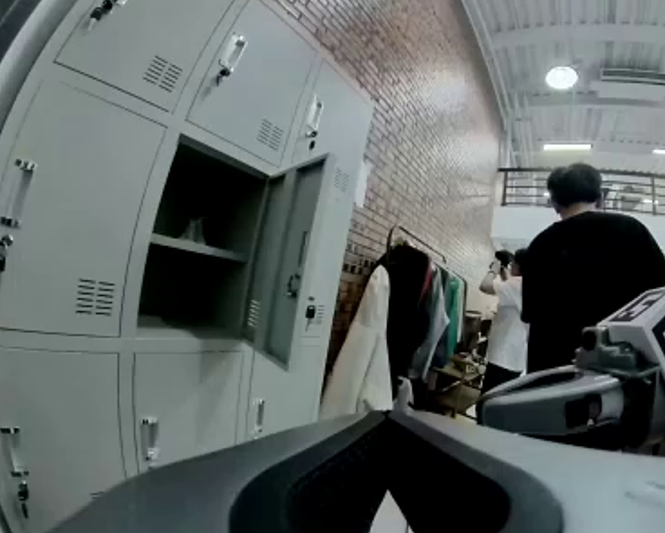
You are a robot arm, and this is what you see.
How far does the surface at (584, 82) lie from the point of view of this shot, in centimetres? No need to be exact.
331 centimetres.
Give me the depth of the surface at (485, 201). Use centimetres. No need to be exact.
403 centimetres.
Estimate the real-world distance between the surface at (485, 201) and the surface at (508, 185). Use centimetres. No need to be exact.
143 centimetres.
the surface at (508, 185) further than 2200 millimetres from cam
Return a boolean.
True
